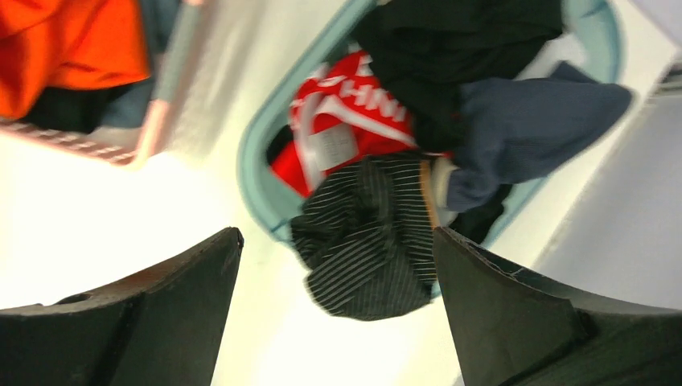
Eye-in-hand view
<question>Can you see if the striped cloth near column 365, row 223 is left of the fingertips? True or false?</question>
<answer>False.</answer>
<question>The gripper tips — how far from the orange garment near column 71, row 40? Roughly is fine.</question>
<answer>The fingertips are 27 centimeters from the orange garment.</answer>
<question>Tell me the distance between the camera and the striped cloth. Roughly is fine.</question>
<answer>Close to 30 centimeters.</answer>
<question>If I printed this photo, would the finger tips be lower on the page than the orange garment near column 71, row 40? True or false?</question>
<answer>True.</answer>
